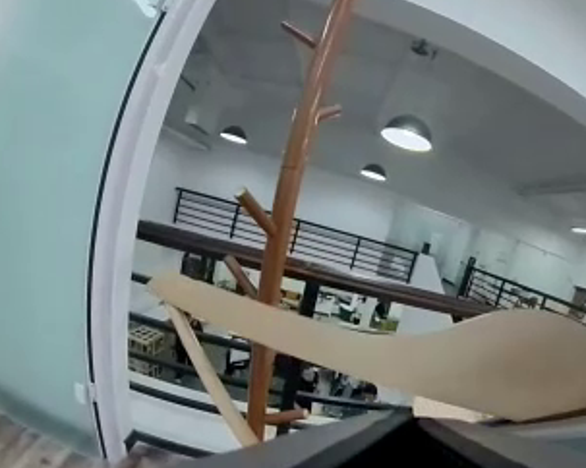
Of the two, the spot at pixel (298, 227) and the spot at pixel (499, 64), which one is farther back?
Answer:
the spot at pixel (298, 227)
Of the two, the spot at pixel (316, 254) and the spot at pixel (412, 358), which one is farther back?
Answer:
the spot at pixel (316, 254)
Of the two, the spot at pixel (325, 184) and the spot at pixel (536, 26), which one is farther back?
Answer:
the spot at pixel (325, 184)
What is the depth value of the spot at pixel (233, 234)? Give it in cm.
Answer:
758 centimeters
